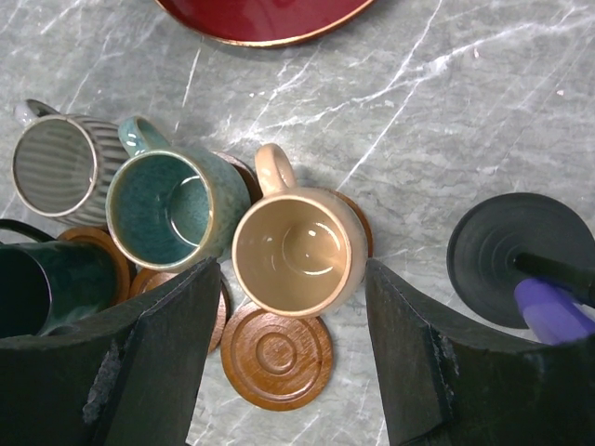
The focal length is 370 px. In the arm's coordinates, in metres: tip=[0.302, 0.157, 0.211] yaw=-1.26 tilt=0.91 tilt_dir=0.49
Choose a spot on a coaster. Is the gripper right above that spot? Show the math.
Coaster: at (275, 357)
Going straight down, the gripper lands at: (343, 245)
Gap right in the image ≈ -0.067 m
Gap up in the image ≈ -0.110 m
Image right, in the arm's axes = (cos(yaw), sin(yaw)) = (cos(-1.26), sin(-1.26)) = (0.306, -0.952)
Image up, in the arm's axes = (-sin(yaw), cos(yaw)) = (0.952, 0.306)
Move = gap right × image right + gap up × image up = -0.067 × (0.306, -0.952) + (-0.110) × (0.952, 0.306) = (-0.125, 0.030) m
Goal = tip + move = (0.302, 0.157) + (-0.125, 0.030) = (0.177, 0.187) m
Distance to move = √((-0.125)² + 0.030²) = 0.129 m
Lined up (within 0.02 m)? 0.129 ≥ 0.02, so no
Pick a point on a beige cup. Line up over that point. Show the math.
Beige cup: at (300, 243)
Going straight down, the gripper lands at: (343, 245)
Gap right in the image ≈ -0.041 m
Gap up in the image ≈ 0.000 m
Image right, in the arm's axes = (cos(yaw), sin(yaw)) = (cos(-1.26), sin(-1.26)) = (0.306, -0.952)
Image up, in the arm's axes = (-sin(yaw), cos(yaw)) = (0.952, 0.306)
Move = gap right × image right + gap up × image up = -0.041 × (0.306, -0.952) + 0.000 × (0.952, 0.306) = (-0.013, 0.039) m
Goal = tip + move = (0.302, 0.157) + (-0.013, 0.039) = (0.289, 0.196) m
Distance to move = √((-0.013)² + 0.039²) = 0.041 m
Lined up before the move (within 0.02 m)? 0.041 ≥ 0.02, so no
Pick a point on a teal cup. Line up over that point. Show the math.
Teal cup: at (177, 203)
Going straight down, the gripper lands at: (343, 245)
Gap right in the image ≈ -0.160 m
Gap up in the image ≈ 0.037 m
Image right, in the arm's axes = (cos(yaw), sin(yaw)) = (cos(-1.26), sin(-1.26)) = (0.306, -0.952)
Image up, in the arm's axes = (-sin(yaw), cos(yaw)) = (0.952, 0.306)
Move = gap right × image right + gap up × image up = -0.160 × (0.306, -0.952) + 0.037 × (0.952, 0.306) = (-0.014, 0.164) m
Goal = tip + move = (0.302, 0.157) + (-0.014, 0.164) = (0.288, 0.321) m
Distance to move = √((-0.014)² + 0.164²) = 0.165 m
Lined up before the move (within 0.02 m)? 0.165 ≥ 0.02, so no
